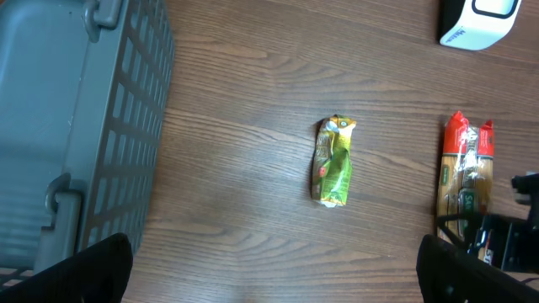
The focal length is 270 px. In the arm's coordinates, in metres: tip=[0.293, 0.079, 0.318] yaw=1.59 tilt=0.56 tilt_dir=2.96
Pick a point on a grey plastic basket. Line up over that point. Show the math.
Grey plastic basket: pixel (87, 68)
Spot straight below the gripper: (243, 194)
Gap right in the picture ≈ -0.110 m
Gap up in the picture ≈ 0.094 m
Picture right, in the arm's axes = (cos(yaw), sin(yaw)) = (cos(1.59), sin(1.59)) = (-0.019, 1.000)
Picture up, in the arm's axes = (-sin(yaw), cos(yaw)) = (-1.000, -0.019)
Move = gap right × picture right + gap up × picture up = -0.110 × (-0.019, 1.000) + 0.094 × (-1.000, -0.019) = (-0.092, -0.112) m
New position = tip + move = (0.293, 0.079) + (-0.092, -0.112) = (0.201, -0.033) m
Distance to move = √((-0.092)² + (-0.112)²) = 0.145 m
Lined up before the move (within 0.02 m)? 0.145 ≥ 0.02, so no
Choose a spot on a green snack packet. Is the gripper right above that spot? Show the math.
Green snack packet: pixel (332, 165)
Spot straight below the gripper: (243, 194)
Gap right in the picture ≈ 0.125 m
Gap up in the picture ≈ 0.044 m
Picture right, in the arm's axes = (cos(yaw), sin(yaw)) = (cos(1.59), sin(1.59)) = (-0.019, 1.000)
Picture up, in the arm's axes = (-sin(yaw), cos(yaw)) = (-1.000, -0.019)
Move = gap right × picture right + gap up × picture up = 0.125 × (-0.019, 1.000) + 0.044 × (-1.000, -0.019) = (-0.046, 0.124) m
New position = tip + move = (0.293, 0.079) + (-0.046, 0.124) = (0.247, 0.203) m
Distance to move = √((-0.046)² + 0.124²) = 0.132 m
Lined up (within 0.02 m)? 0.132 ≥ 0.02, so no
